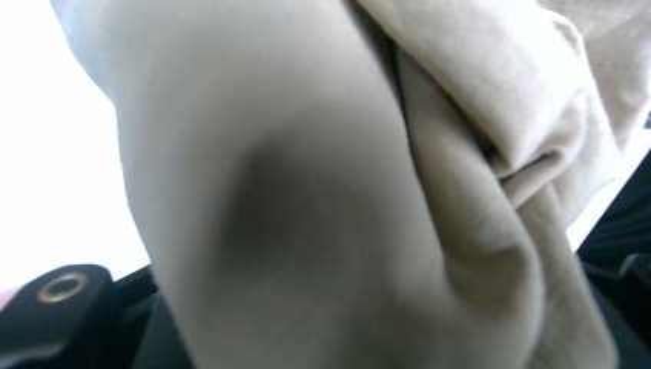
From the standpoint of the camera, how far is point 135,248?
0.908ft

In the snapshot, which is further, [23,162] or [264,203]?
[23,162]

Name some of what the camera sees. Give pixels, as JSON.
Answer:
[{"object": "cloth", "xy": [346, 202]}]

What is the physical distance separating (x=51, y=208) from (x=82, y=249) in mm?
41

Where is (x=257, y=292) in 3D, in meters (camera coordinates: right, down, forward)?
(-0.012, 0.019, 0.058)

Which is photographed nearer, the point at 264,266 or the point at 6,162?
the point at 264,266

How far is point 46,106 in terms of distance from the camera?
26.4 cm

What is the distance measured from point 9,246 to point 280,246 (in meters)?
0.331

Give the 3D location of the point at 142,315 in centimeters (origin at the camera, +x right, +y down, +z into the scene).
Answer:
(-3.5, 2.5, 6.3)

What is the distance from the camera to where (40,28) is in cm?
25.8

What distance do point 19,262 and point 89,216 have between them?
0.225 ft

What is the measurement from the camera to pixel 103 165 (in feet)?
0.885

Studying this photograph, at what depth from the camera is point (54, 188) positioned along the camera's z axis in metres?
0.269

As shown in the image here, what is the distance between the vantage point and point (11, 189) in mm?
267

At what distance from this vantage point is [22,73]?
0.261m

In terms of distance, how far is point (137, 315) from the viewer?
2.49 inches

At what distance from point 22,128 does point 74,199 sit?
0.068 m
